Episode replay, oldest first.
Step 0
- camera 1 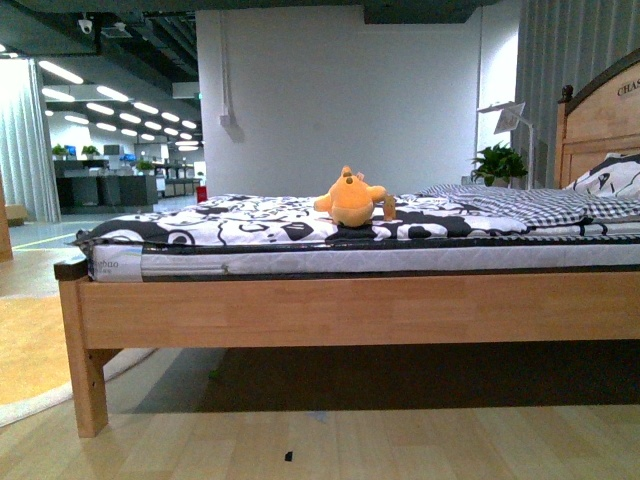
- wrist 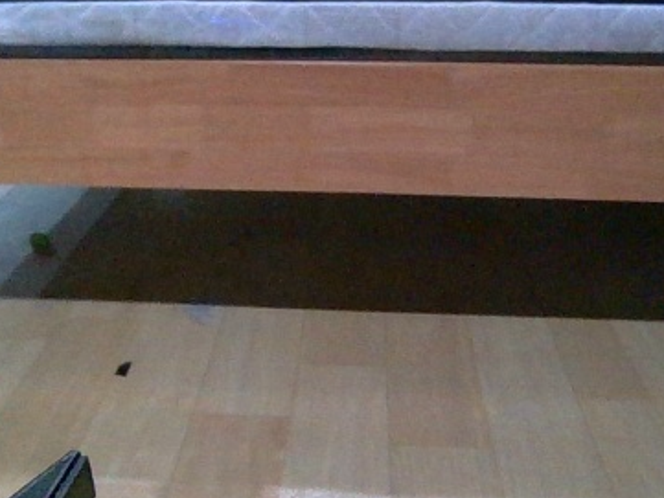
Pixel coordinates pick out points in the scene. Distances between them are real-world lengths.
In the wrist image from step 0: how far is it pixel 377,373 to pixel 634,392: 13.8 in.
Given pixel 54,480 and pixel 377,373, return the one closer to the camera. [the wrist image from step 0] Pixel 54,480.
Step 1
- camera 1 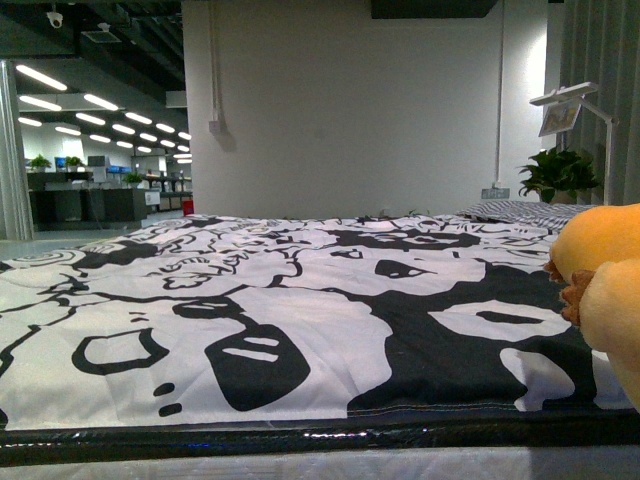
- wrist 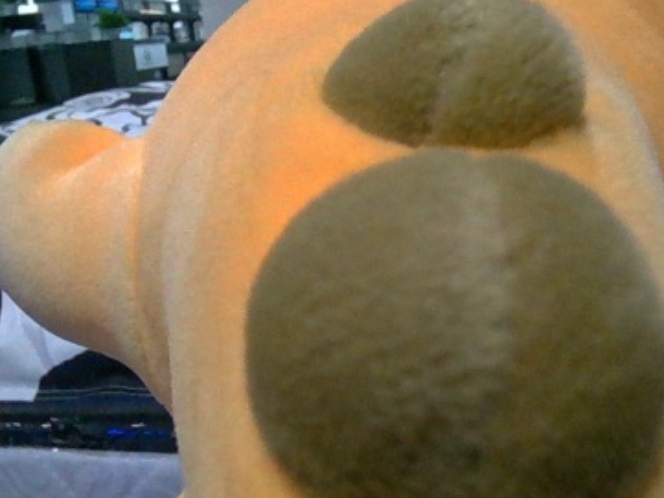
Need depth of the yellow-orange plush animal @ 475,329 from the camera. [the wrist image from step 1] 1.9 in.
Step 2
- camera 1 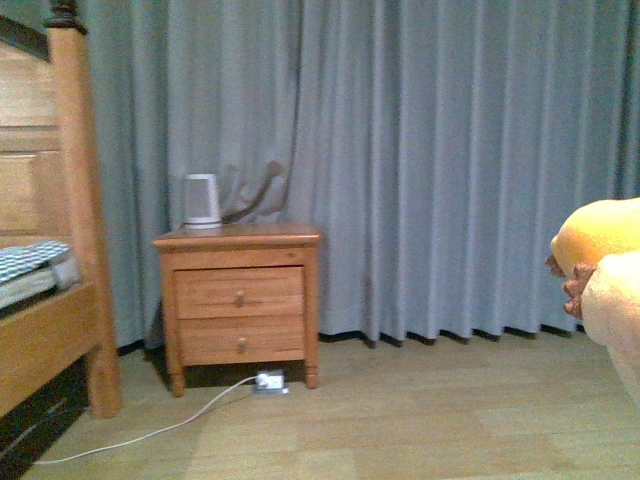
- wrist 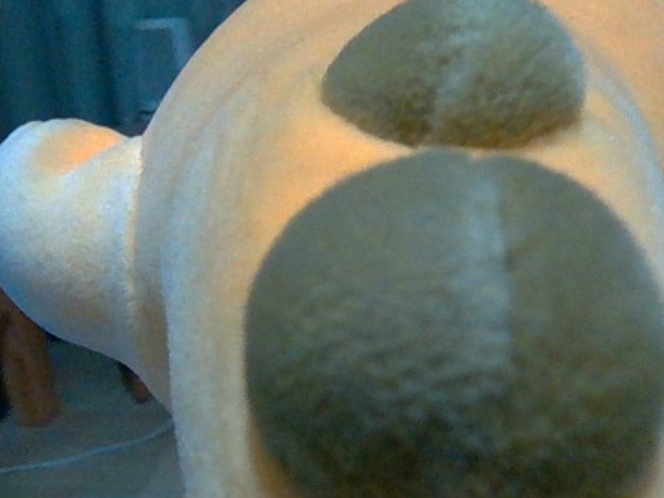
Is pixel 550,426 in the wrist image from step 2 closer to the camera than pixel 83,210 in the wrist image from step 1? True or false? True.
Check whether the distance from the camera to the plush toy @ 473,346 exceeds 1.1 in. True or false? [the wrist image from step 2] True.
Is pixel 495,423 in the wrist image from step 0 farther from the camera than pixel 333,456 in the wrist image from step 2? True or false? True.
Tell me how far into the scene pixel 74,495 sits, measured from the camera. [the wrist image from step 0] 3.6 in.
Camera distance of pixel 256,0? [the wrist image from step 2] 4.6 in.
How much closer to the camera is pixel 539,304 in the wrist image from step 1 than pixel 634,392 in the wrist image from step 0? 37.0 in.
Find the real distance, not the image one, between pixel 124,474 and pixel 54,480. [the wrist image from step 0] 32.5 in.
